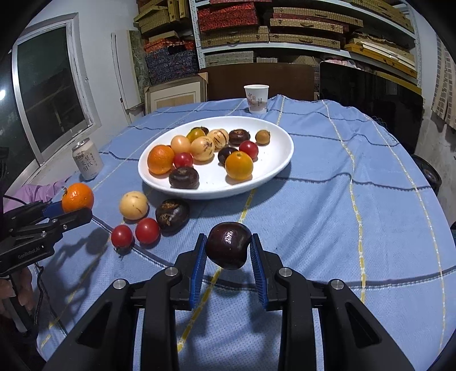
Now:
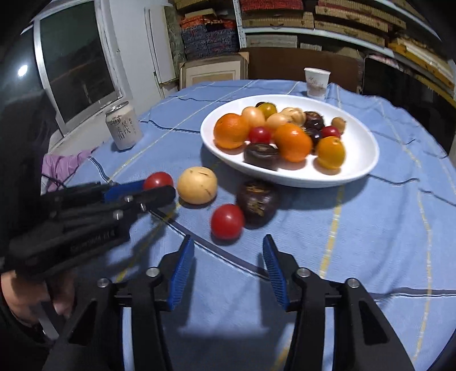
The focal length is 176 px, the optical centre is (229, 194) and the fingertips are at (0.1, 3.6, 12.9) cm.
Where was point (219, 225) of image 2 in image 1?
[140, 234]
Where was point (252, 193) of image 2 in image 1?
[164, 209]
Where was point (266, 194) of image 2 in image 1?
[174, 208]
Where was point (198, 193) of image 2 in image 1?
[132, 211]
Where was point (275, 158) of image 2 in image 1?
[192, 178]
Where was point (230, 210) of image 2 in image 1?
[148, 223]
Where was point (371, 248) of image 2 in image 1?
[276, 245]
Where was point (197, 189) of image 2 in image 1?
[131, 208]
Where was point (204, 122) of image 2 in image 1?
[143, 153]
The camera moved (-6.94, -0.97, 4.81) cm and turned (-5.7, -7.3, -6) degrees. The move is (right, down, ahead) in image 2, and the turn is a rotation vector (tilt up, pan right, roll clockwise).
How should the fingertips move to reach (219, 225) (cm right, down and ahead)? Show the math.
In image 1: (140, 234)
Lens distortion: too large to triangulate
Depth ≈ 13.9 cm
Right of the camera = (x - centre x) · depth / focal length = (219 - 229) · 13.9 / 176 = -0.8 cm
Down from the camera = (y - centre y) · depth / focal length = (225 - 194) · 13.9 / 176 = 2.4 cm
Offset = (right, down, depth) - fingertips = (-0.8, 2.4, 13.9) - (0.1, 3.6, 12.9) = (-0.9, -1.2, 1.0) cm
Between the fingers? maybe
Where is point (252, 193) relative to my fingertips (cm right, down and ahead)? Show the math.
In image 1: (164, 209)
Lens distortion: small
Corrected for the turn = (164, 209) rotated by (5.7, 7.3, 6) degrees = (188, 186)
Shift in x = 188 - 252 = -64 px
Pixels from centre = 188 - 229 = -41 px
Depth = (focal length · move right - pixels from centre · move ahead) / shift = (176 · (-6.94) - (-41) · 4.81) / (-64) = (-1221.44 - (-197.21)) / (-64) = -1024.23 / (-64) = 16.0 cm
Right of the camera = (x - centre x) · depth / focal length = (252 - 229) · 16.0 / 176 = 2.1 cm
Down from the camera = (y - centre y) · depth / focal length = (193 - 194) · 16.0 / 176 = -0.1 cm
Offset = (right, down, depth) - fingertips = (2.1, -0.1, 16.0) - (0.1, 3.6, 12.9) = (2.0, -3.7, 3.1) cm
Between the fingers? no
